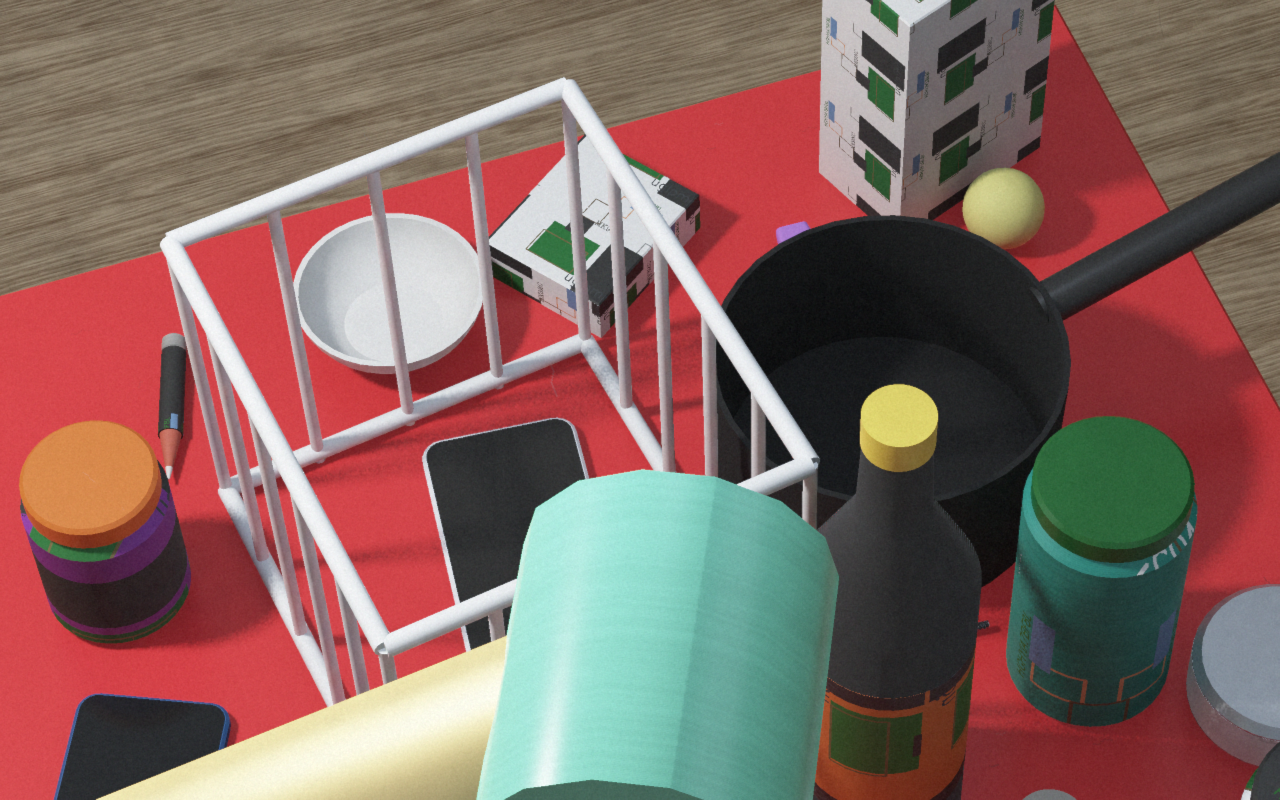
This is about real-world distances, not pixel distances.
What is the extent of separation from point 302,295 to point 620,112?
1247 mm

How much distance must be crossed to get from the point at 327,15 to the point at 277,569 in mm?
1441

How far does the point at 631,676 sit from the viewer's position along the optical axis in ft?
2.859

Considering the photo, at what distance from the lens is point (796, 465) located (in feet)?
4.637

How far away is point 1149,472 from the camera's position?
1.469m

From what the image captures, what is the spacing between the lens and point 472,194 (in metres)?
1.572

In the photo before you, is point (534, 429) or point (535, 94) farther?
point (534, 429)

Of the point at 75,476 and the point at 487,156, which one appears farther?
the point at 487,156

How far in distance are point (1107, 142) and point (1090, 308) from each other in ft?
0.365

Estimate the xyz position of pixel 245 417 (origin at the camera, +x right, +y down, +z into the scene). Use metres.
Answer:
(-0.198, 0.009, 1.690)

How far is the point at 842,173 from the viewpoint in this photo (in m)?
1.750

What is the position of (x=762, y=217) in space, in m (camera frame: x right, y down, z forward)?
(0.064, -0.095, 1.756)

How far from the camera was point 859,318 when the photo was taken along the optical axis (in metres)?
1.690

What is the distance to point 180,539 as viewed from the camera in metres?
1.598

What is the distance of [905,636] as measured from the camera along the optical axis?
1377 millimetres

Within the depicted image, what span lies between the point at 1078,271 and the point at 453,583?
0.335 metres

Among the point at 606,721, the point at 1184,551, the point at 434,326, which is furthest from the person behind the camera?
the point at 434,326

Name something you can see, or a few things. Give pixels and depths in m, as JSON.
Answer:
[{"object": "bowl", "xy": [357, 297], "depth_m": 1.728}, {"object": "pot", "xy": [937, 340], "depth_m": 1.696}]
